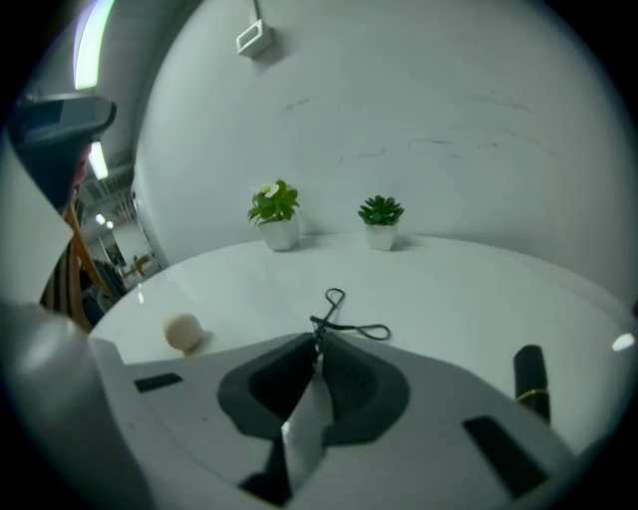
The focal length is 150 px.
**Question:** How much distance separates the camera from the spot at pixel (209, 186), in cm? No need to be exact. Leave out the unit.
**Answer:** 50

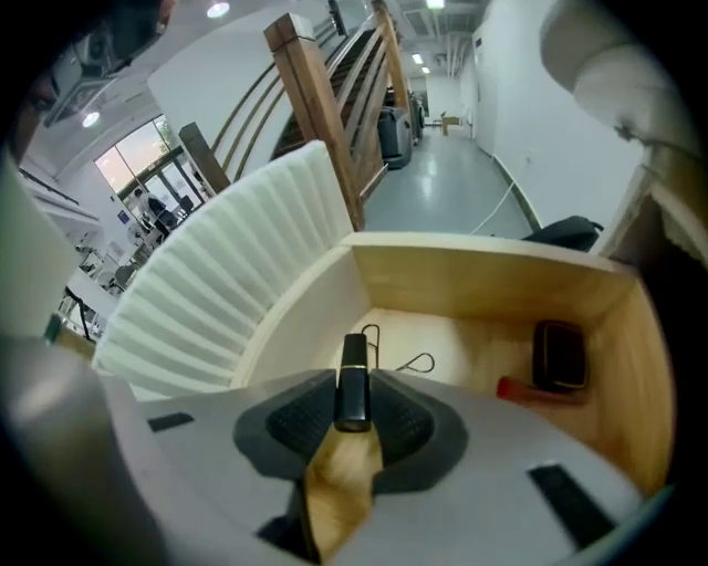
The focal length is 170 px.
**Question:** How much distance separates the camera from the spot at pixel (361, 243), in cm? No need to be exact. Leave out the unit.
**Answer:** 13

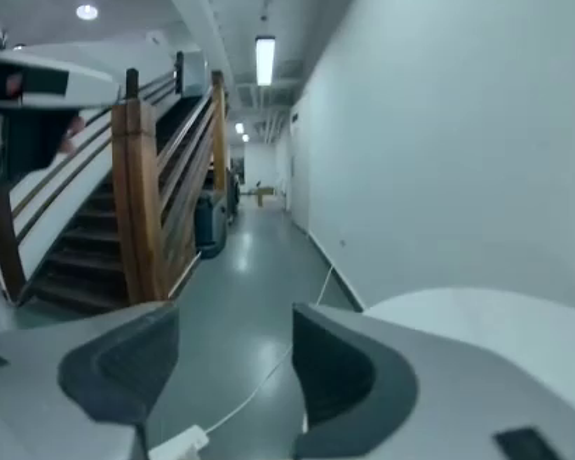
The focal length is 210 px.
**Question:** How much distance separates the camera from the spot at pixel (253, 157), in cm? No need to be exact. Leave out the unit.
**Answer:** 432

